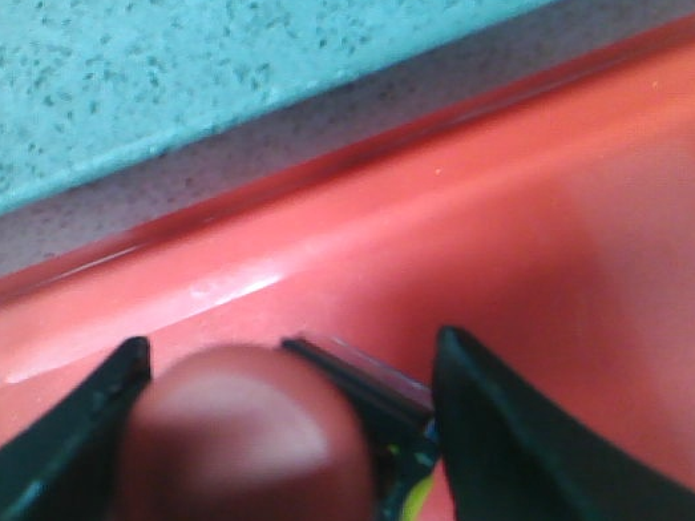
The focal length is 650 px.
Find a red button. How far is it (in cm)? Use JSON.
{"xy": [249, 439], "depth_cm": 9.2}
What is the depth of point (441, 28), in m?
0.123
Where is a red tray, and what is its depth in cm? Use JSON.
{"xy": [534, 206], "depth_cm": 20.3}
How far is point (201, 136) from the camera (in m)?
0.127
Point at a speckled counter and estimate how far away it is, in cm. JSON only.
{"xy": [137, 33], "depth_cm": 13.2}
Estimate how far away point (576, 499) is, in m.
0.066
